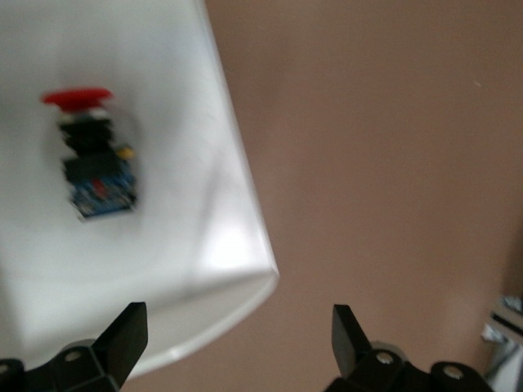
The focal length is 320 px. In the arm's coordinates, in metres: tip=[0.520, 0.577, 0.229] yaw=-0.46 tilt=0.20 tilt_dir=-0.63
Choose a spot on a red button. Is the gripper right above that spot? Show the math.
Red button: pixel (91, 155)
Spot straight below the gripper: (224, 251)
Error right in the picture ≈ -0.092 m
Error up in the picture ≈ 0.080 m
Picture right, in the arm's axes = (cos(yaw), sin(yaw)) = (cos(-0.46), sin(-0.46)) = (0.896, -0.444)
Picture up, in the arm's axes = (-sin(yaw), cos(yaw)) = (0.444, 0.896)
Move = error right · picture right + error up · picture up = -0.092 · (0.896, -0.444) + 0.080 · (0.444, 0.896) = (-0.047, 0.113) m
New position = tip + move = (0.520, 0.577) + (-0.047, 0.113) = (0.473, 0.690) m
Distance to move = √((-0.047)² + 0.113²) = 0.122 m
Lined up (within 0.02 m)? 0.122 ≥ 0.02, so no
